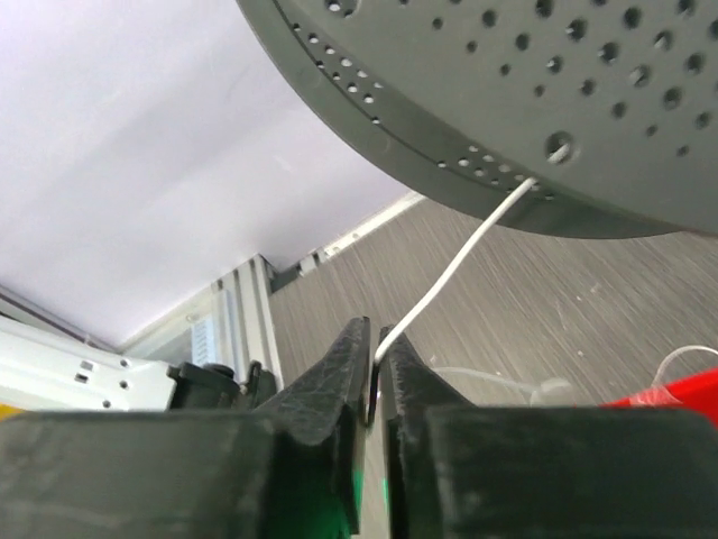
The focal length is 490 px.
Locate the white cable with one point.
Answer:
[453,267]

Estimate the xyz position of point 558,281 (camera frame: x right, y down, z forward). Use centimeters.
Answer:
(19.3, 1.1, 46.1)

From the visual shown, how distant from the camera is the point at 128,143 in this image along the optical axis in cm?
58.7

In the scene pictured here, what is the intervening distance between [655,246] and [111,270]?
67.0 centimetres

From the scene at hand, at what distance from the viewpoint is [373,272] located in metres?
0.597

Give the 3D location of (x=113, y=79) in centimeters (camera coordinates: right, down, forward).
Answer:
(-26.5, -20.6, 53.8)

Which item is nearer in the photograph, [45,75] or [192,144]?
[45,75]

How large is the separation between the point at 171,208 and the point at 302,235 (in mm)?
185

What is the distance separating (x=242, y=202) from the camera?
678 millimetres

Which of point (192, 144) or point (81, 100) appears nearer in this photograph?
point (81, 100)

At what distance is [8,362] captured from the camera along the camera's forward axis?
1.147 feet

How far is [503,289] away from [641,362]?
0.147 m

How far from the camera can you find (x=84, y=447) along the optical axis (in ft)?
0.111

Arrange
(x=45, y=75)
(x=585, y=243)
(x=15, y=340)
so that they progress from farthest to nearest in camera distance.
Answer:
(x=45, y=75)
(x=585, y=243)
(x=15, y=340)

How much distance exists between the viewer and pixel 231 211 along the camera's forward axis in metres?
0.683

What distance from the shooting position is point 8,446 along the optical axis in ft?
0.112

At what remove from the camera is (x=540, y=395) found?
0.406m

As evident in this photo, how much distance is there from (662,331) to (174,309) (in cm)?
65.4
